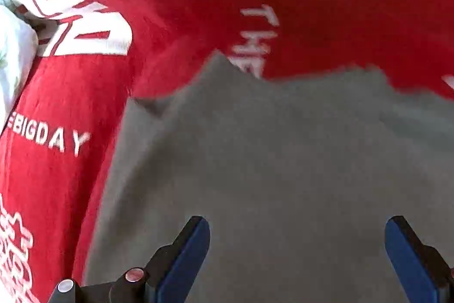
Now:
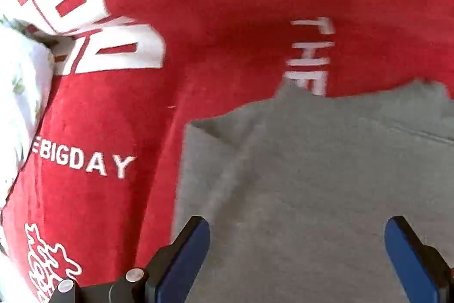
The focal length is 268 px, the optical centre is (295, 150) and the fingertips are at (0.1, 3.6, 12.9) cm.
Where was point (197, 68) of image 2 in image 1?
[156, 55]
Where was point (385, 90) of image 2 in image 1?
[318, 76]
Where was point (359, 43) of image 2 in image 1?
[301, 31]
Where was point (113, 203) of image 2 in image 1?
[66, 178]
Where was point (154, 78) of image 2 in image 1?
[119, 64]
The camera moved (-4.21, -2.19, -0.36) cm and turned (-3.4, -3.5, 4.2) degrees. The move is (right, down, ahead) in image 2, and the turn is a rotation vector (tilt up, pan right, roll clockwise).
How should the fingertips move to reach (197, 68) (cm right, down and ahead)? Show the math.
Same point in image 1: (156, 55)
Lens distortion: too large to triangulate
Depth by eye ≈ 25.6 cm
Right of the camera ≈ -10.2 cm
Down from the camera ≈ -8.4 cm
Offset = (right, down, depth) - fingertips = (-10.2, -8.4, 25.6) - (0.1, 3.6, 12.9) = (-10.3, -12.0, 12.7) cm
Between the fingers? no
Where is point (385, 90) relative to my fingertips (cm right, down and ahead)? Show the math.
Same point in image 1: (318, 76)
Lens distortion: too large to triangulate
Depth by eye ≈ 18.1 cm
Right of the camera ≈ 6.4 cm
Down from the camera ≈ -4.2 cm
Offset = (right, down, depth) - fingertips = (6.4, -4.2, 18.1) - (0.1, 3.6, 12.9) = (6.3, -7.8, 5.2) cm
Between the fingers? no
